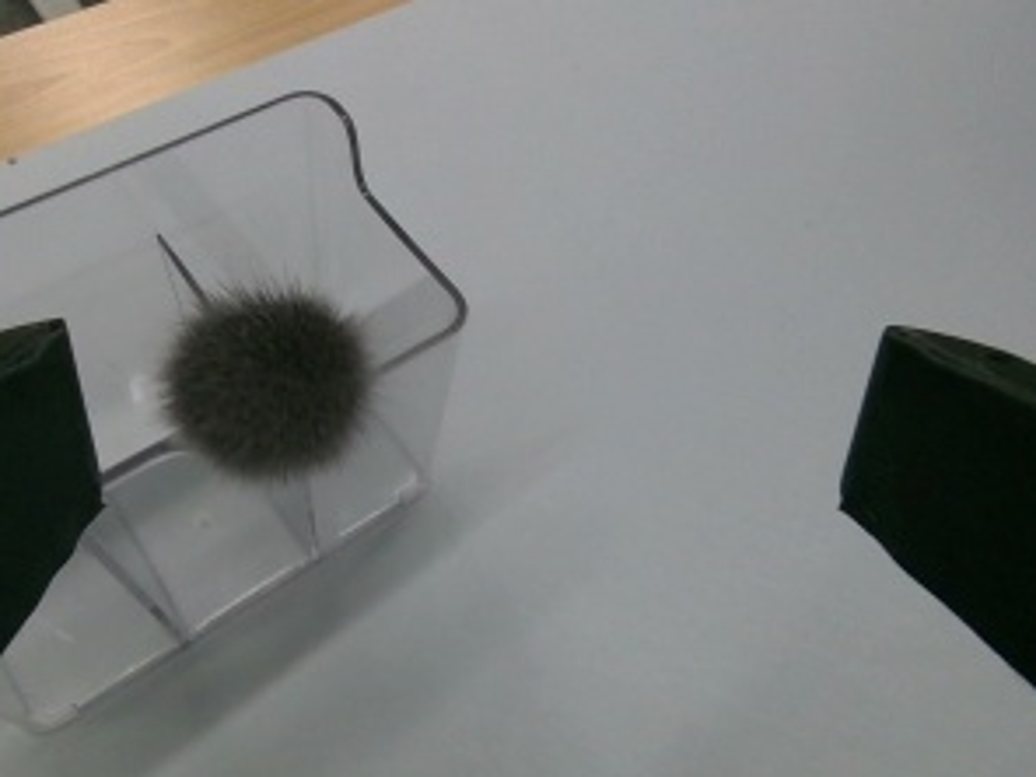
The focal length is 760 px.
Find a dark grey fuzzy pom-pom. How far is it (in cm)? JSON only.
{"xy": [267, 379], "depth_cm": 9.7}
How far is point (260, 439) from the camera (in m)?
0.097
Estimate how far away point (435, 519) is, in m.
0.225
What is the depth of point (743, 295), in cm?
27.4
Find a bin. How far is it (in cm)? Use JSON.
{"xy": [386, 246], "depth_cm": 16.7}
